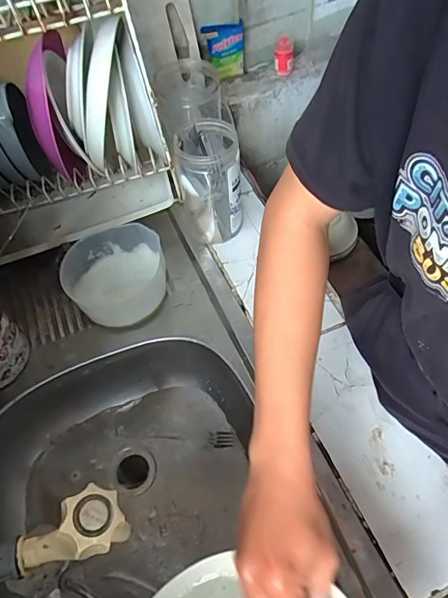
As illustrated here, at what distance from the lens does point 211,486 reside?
59.1cm

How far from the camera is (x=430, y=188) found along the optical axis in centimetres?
25.8

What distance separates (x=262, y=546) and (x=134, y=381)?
405 mm

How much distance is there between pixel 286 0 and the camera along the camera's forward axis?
0.922 meters

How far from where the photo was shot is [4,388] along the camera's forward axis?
1.920 ft

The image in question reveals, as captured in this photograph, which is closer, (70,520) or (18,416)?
(70,520)

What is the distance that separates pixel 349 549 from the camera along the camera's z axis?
0.445 meters

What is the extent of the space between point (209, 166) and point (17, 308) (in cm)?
38.7

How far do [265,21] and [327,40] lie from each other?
0.617 feet

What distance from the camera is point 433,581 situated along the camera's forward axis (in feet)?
1.402

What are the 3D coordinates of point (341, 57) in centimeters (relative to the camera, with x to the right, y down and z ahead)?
(7.6, -15.7, 27.0)

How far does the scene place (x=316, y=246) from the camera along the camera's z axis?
0.371m

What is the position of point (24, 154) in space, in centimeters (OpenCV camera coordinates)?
(-29.4, -21.3, 61.5)

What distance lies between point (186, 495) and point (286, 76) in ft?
2.952

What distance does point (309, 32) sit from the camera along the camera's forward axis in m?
0.999

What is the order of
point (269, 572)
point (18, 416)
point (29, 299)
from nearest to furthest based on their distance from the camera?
point (269, 572), point (18, 416), point (29, 299)

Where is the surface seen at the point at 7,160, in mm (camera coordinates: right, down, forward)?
(-327, -210, 632)

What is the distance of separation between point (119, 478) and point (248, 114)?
80.6cm

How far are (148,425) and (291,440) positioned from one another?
36.4cm

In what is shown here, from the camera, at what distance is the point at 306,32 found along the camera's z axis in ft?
3.271

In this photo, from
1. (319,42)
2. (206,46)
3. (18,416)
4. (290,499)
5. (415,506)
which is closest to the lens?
(290,499)

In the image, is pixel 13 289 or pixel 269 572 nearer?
pixel 269 572
